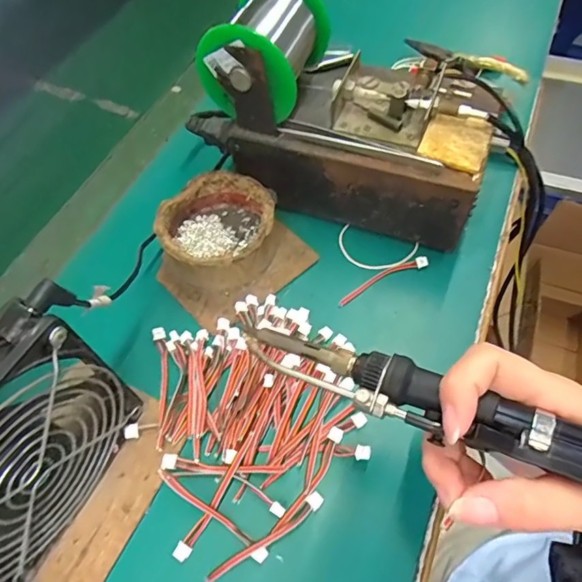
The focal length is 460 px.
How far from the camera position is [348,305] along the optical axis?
13.06 inches

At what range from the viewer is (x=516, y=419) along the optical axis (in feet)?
0.614

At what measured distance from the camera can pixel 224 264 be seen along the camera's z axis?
0.313 m

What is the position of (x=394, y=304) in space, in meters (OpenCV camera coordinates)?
(0.074, 0.010, 0.331)

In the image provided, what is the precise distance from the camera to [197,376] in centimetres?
29.9

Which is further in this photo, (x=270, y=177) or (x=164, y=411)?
(x=270, y=177)

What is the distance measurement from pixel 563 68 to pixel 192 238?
43.64 inches

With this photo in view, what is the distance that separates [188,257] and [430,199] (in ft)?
0.555

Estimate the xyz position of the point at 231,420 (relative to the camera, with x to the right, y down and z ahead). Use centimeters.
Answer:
(-3.7, 8.0, 28.7)

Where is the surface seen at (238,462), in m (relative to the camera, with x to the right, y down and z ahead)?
(-0.031, 0.101, 0.272)

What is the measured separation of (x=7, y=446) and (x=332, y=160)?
0.817ft

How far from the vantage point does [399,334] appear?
323 mm

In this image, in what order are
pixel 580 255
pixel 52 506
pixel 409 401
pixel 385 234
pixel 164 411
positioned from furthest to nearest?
pixel 580 255
pixel 385 234
pixel 164 411
pixel 52 506
pixel 409 401

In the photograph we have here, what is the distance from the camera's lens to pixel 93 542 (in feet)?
0.842

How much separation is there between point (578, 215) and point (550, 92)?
37.7cm

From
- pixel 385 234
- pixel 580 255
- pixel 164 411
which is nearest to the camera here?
pixel 164 411

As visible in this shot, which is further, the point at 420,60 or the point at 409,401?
the point at 420,60

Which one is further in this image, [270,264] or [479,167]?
[270,264]

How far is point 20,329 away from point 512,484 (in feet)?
0.675

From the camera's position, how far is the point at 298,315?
0.318 metres

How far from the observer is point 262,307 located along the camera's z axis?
1.073 feet

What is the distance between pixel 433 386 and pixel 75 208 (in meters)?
0.334

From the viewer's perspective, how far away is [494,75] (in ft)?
1.459
